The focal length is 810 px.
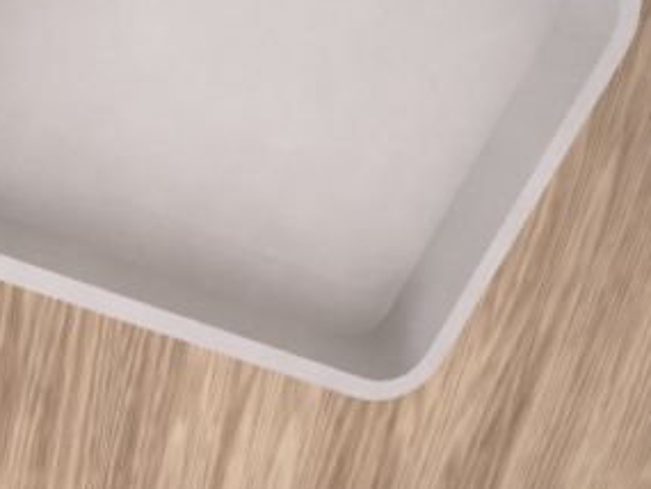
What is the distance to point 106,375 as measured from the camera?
0.290 metres

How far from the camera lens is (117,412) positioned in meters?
0.297

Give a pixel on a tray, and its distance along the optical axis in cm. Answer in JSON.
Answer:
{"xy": [213, 30], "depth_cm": 25.2}

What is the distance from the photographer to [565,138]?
0.275m

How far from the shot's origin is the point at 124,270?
0.857 feet

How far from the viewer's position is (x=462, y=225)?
0.976 feet

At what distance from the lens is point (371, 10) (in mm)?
268
